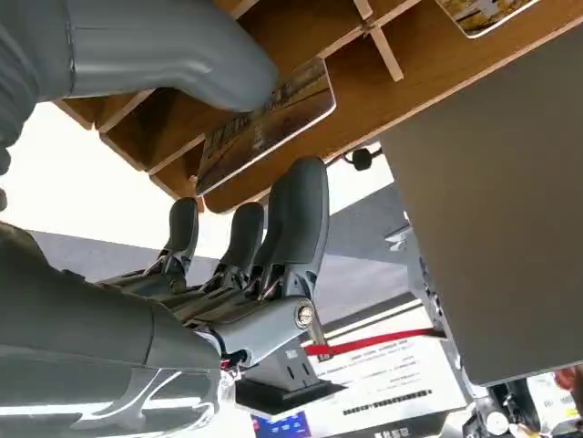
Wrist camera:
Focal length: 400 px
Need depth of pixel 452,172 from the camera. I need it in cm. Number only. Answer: 28.7
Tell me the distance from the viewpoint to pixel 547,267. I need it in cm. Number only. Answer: 23.0
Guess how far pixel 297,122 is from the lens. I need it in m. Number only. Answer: 0.116
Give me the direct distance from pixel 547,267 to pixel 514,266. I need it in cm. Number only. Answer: 1.7
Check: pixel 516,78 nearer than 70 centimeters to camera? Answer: Yes
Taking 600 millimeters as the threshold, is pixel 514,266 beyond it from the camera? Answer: No
